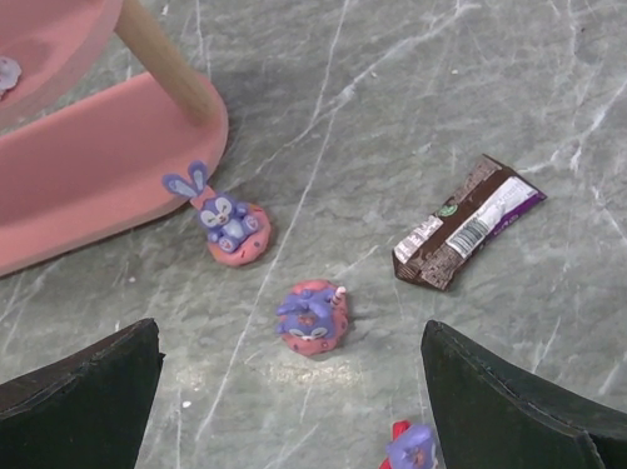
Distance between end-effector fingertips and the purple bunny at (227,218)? 30.2cm
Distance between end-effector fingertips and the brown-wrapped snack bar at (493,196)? 29.0cm
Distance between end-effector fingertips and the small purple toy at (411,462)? 19.6cm
